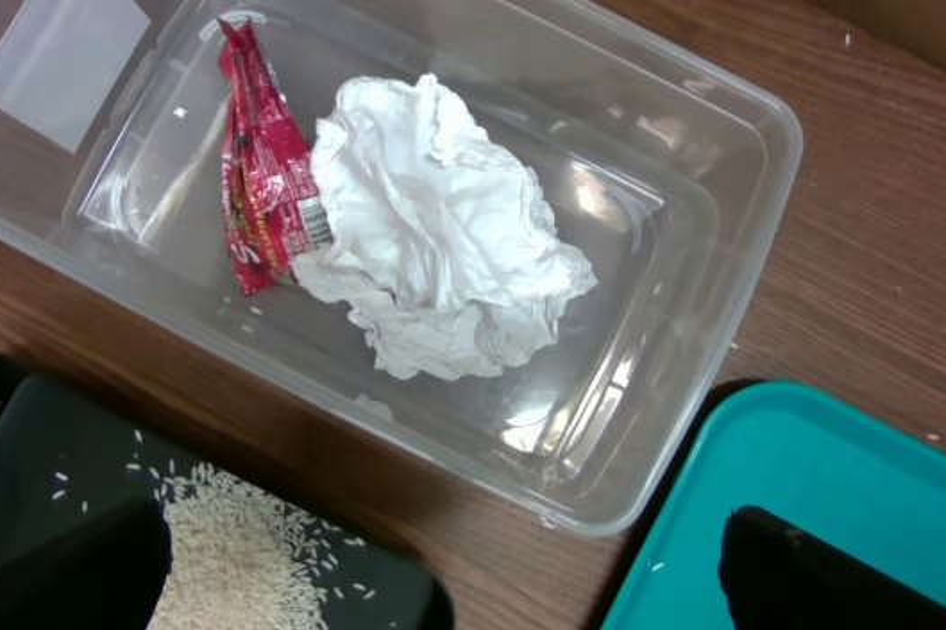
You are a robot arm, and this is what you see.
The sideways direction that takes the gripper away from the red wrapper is right.
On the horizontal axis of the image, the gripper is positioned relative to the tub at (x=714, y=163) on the left.
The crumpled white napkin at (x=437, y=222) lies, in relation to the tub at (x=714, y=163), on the left side of it in the image.
